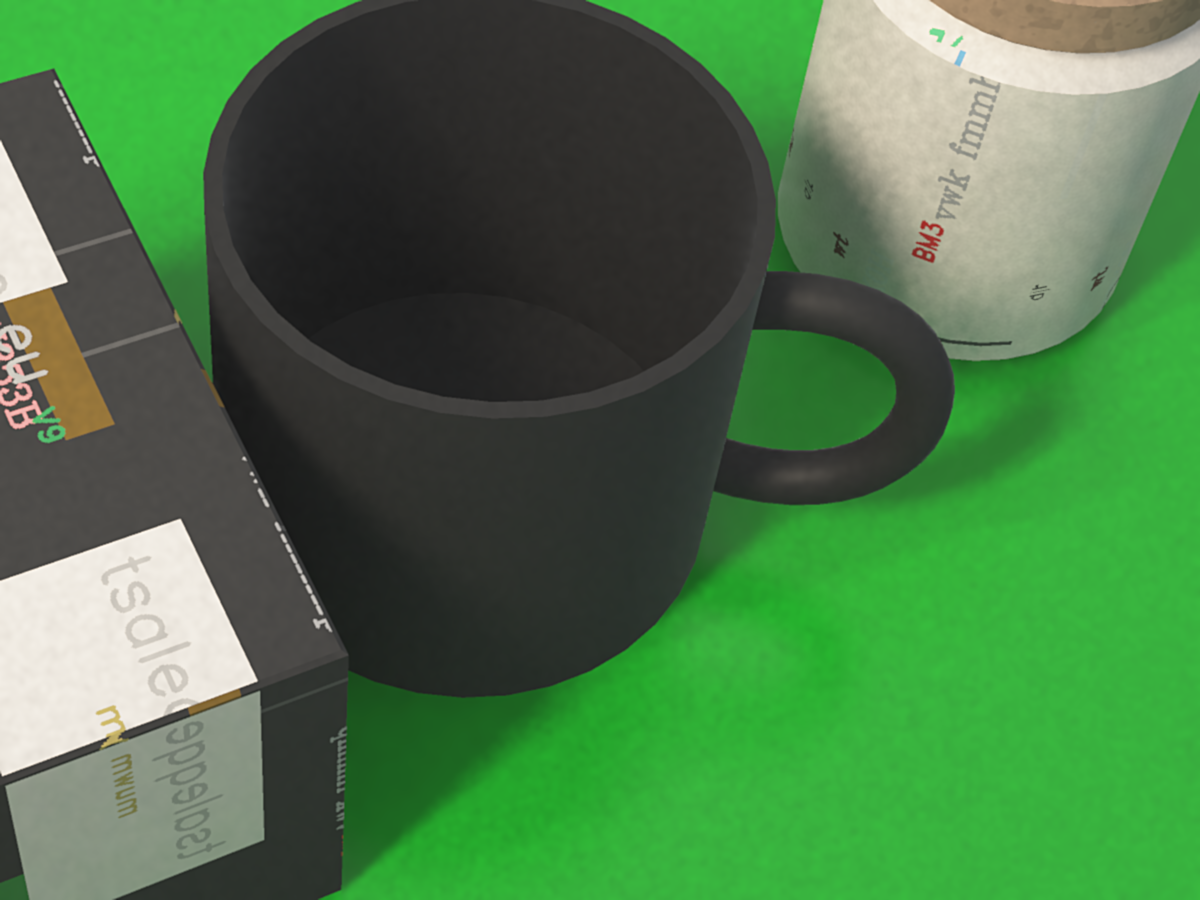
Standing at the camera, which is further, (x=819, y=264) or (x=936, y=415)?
(x=819, y=264)

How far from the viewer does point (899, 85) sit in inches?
17.08

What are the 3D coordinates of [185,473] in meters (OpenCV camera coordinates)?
(-0.061, 0.003, 0.361)

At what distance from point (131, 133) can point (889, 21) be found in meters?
0.165

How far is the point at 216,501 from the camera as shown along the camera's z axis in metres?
0.358

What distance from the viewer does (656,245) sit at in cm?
44.7

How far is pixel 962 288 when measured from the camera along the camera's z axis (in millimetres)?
464

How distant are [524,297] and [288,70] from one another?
89 millimetres

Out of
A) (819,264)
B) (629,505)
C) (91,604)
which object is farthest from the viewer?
(819,264)

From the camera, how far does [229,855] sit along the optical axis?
0.379 metres

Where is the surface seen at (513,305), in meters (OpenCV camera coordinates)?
(-0.017, -0.028, 0.481)

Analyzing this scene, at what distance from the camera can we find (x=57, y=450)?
1.184ft

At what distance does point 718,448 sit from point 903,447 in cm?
3.2

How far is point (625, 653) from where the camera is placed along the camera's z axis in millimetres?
443

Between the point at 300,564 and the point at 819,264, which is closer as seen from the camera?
the point at 300,564

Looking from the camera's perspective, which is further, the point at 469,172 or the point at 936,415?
the point at 469,172

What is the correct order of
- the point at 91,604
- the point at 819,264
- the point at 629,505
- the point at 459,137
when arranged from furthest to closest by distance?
the point at 819,264, the point at 459,137, the point at 629,505, the point at 91,604

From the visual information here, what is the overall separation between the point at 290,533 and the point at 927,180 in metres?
0.132

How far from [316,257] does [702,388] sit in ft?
0.329

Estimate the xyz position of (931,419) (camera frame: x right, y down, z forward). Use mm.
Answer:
(56, -5, 416)

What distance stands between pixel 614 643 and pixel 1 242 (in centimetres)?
12.9

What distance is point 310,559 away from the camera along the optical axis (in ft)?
1.354

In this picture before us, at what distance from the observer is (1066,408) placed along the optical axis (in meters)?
0.485
